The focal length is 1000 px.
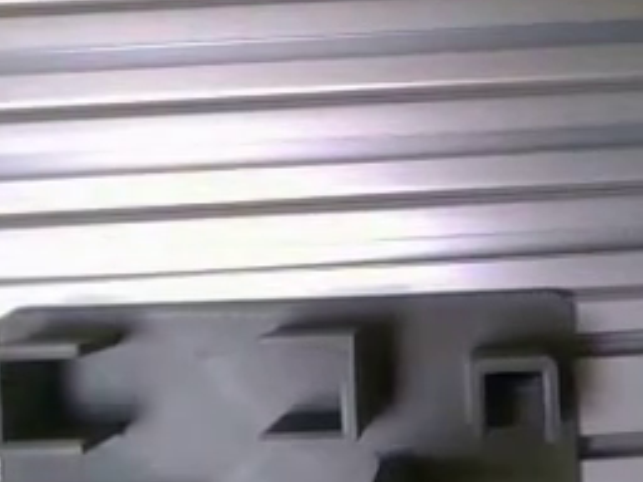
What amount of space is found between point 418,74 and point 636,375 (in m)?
0.142

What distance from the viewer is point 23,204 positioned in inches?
15.82

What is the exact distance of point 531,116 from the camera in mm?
371

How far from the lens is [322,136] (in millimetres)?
383

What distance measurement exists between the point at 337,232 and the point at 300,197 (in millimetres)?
20

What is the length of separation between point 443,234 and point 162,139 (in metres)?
0.113

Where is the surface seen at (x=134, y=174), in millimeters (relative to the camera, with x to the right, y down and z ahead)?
(-69, -25, 395)

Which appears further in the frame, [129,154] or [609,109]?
[129,154]

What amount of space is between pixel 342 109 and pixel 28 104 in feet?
0.392

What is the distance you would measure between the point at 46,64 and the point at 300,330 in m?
0.143

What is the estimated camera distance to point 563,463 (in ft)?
1.201

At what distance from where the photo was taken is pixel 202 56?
0.390m

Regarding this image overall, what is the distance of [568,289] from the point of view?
369 mm

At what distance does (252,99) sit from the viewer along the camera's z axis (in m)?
0.387

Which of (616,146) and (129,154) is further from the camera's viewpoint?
(129,154)

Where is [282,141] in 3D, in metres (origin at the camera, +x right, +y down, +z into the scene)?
(-0.014, -0.038, 0.386)

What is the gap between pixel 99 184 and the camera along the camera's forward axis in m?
0.397

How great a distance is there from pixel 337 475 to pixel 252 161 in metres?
0.123

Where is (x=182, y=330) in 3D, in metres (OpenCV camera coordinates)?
(-0.051, 0.033, 0.385)

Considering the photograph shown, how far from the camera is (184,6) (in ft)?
1.283
